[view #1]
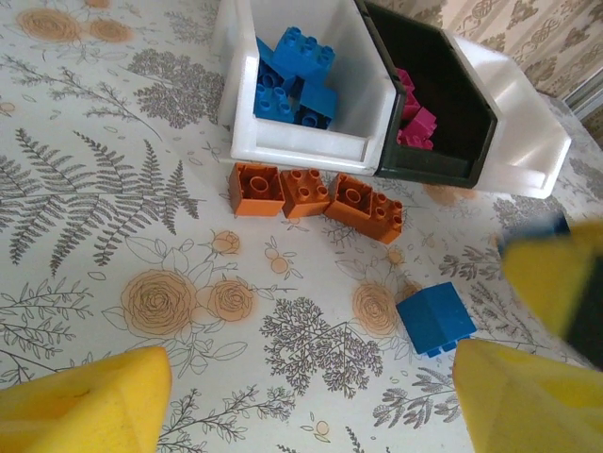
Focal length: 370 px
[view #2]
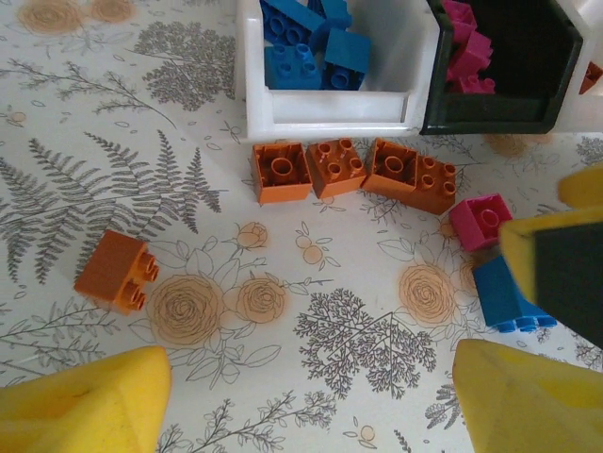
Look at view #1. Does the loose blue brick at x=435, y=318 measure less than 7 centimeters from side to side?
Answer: Yes
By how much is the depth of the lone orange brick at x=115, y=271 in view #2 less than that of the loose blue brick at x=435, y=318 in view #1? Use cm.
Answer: 8.1 centimeters
